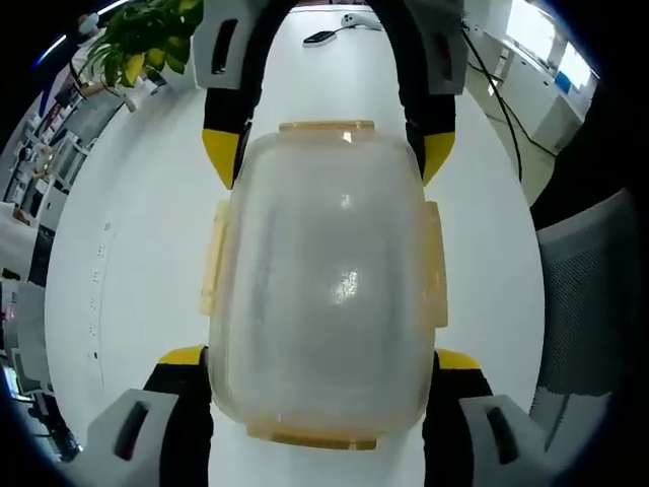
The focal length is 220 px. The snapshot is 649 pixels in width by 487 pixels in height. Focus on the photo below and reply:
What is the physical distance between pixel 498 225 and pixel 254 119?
32.2cm

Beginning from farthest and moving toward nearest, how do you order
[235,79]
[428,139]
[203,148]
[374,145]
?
[203,148] → [374,145] → [428,139] → [235,79]

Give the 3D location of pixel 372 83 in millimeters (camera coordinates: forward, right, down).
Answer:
(246, 76, -251)

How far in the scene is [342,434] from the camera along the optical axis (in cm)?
7.6

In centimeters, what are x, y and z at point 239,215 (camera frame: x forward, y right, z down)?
(11.7, -4.8, -2.0)

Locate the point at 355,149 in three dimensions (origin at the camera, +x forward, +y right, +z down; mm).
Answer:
(127, 21, -65)

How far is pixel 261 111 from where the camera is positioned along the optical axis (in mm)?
244

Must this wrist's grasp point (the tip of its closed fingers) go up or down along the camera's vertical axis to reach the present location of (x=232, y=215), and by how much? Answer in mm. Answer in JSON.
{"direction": "up", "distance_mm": 70}

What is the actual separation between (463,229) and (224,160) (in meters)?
0.200

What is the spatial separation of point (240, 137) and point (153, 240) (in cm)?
20.4

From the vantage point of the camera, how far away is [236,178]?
122 mm

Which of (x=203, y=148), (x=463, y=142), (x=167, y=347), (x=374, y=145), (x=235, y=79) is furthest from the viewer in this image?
(x=203, y=148)

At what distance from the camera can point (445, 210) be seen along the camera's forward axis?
17.6 cm

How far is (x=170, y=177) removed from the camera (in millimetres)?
228

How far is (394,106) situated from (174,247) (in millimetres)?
319

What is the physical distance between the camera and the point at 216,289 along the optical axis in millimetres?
100

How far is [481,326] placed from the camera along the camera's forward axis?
142 millimetres

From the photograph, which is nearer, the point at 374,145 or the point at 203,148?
the point at 374,145

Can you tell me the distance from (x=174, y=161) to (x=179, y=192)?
7.0cm

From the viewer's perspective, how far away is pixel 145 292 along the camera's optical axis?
182 millimetres

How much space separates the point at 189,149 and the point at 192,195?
94mm

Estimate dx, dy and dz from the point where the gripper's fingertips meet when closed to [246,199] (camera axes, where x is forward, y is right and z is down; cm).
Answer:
(-0.3, -4.3, -8.1)

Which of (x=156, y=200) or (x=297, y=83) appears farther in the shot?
(x=297, y=83)

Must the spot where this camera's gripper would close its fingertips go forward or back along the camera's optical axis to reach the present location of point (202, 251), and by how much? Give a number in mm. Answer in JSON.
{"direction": "forward", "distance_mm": 64}

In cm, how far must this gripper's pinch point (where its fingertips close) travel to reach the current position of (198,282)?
13.0

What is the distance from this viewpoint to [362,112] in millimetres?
224

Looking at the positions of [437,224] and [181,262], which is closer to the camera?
[437,224]
